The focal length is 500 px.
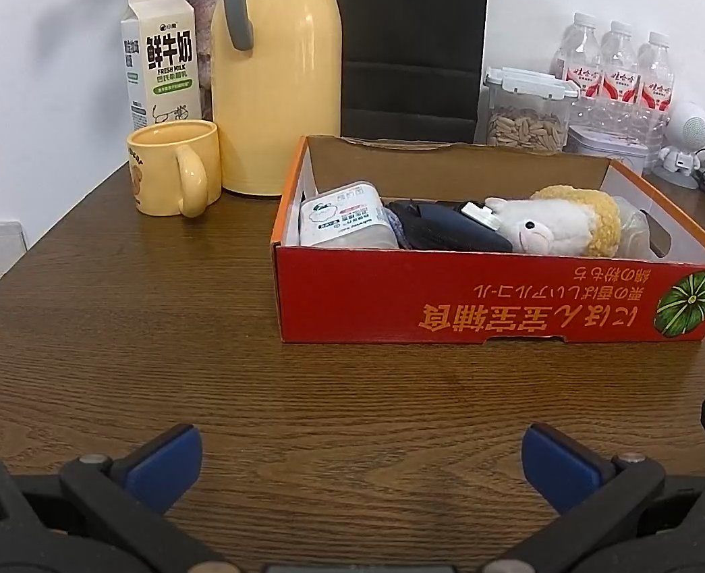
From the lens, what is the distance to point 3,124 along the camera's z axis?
738 millimetres

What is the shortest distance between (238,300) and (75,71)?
0.621m

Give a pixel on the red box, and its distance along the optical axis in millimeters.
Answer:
[495,304], 304 millimeters

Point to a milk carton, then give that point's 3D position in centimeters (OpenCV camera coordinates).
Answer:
(162, 56), at (-22.3, -27.2, 52.0)

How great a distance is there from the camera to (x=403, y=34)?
0.562 metres

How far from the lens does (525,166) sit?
0.489 m

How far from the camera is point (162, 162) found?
45.1 cm

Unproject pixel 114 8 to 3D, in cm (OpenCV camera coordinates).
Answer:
(-37.3, -43.7, 63.8)

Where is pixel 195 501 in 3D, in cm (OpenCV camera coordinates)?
(-7.6, 10.3, 22.0)

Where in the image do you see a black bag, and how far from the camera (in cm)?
[412,22], 55.3 cm

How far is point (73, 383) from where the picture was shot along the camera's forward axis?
283 mm

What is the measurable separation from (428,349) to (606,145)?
455mm

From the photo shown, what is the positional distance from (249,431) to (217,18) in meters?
0.402

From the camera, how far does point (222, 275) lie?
39.3cm

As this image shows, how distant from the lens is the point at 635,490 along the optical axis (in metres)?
0.076

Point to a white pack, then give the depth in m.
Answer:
(343,218), 0.351 m

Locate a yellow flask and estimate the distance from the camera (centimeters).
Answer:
[277,56], 44.9 centimeters

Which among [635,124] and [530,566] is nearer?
[530,566]

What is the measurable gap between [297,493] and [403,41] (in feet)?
1.746

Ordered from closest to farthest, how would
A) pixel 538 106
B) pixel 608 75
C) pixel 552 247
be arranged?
1. pixel 552 247
2. pixel 538 106
3. pixel 608 75

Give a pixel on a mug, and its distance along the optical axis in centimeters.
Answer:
(173, 165), 45.1 centimeters

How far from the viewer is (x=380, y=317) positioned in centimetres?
30.9
